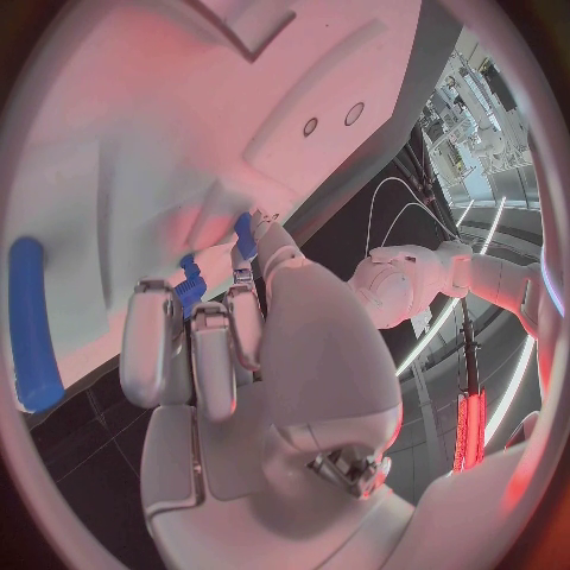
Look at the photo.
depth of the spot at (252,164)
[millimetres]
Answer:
87
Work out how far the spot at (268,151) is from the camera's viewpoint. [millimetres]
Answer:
83
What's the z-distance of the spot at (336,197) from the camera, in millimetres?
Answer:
355
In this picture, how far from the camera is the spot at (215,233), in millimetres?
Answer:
120
